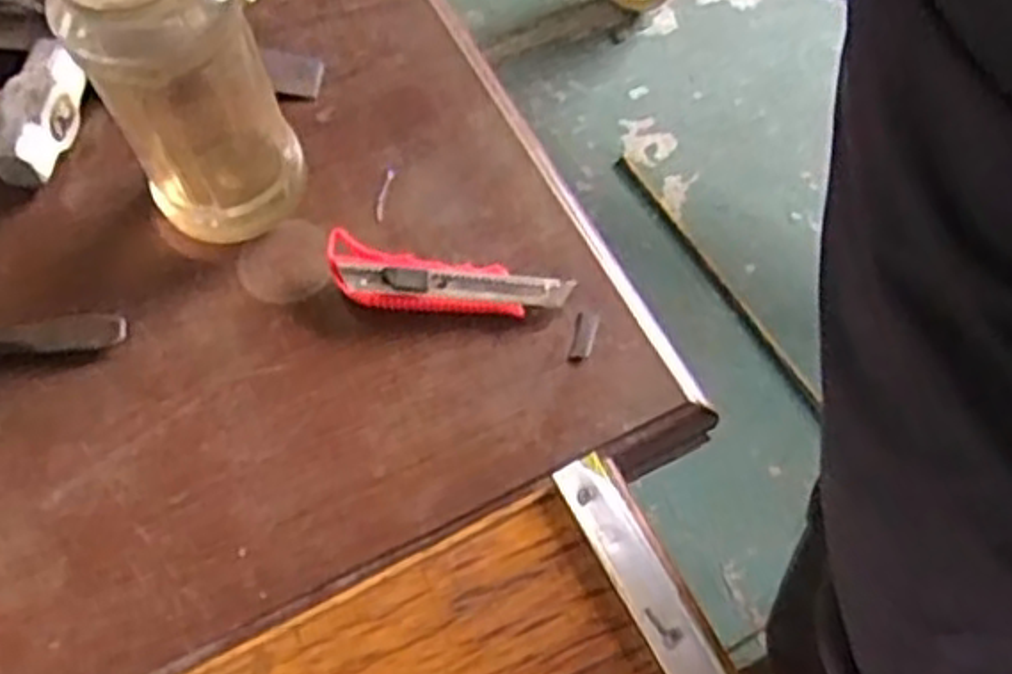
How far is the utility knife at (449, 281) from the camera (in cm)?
65.8
